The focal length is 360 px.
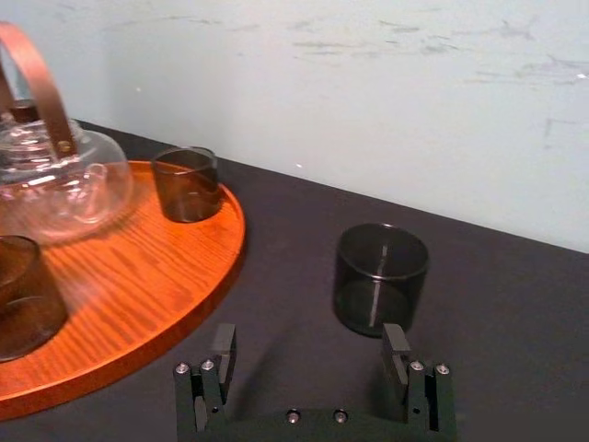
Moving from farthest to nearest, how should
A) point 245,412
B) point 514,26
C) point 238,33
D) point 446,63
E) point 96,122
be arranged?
point 96,122 → point 238,33 → point 446,63 → point 514,26 → point 245,412

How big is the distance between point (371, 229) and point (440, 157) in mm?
163

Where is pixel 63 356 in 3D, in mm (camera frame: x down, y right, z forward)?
(89, -160, 245)

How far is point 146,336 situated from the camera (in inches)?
9.52

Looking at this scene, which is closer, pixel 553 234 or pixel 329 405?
pixel 329 405

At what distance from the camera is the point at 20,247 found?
258mm

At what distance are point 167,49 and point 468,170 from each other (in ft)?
1.409

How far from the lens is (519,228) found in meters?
0.388

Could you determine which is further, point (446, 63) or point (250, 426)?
point (446, 63)

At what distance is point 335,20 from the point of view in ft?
1.245

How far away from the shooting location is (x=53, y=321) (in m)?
0.258

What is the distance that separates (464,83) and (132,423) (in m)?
0.390

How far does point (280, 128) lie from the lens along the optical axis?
47.6 centimetres

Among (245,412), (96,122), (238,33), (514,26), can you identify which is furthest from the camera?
(96,122)

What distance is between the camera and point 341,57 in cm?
39.4

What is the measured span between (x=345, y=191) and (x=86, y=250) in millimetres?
295

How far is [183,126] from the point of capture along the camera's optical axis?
56.3 cm

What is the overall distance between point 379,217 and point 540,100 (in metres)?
0.185

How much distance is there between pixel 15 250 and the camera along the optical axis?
259mm

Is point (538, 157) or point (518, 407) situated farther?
point (538, 157)

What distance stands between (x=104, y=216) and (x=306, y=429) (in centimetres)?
30.6

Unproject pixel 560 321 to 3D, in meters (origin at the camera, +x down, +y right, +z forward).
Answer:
(0.074, 0.206, 0.281)

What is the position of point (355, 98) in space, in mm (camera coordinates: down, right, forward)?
(-144, 67, 408)
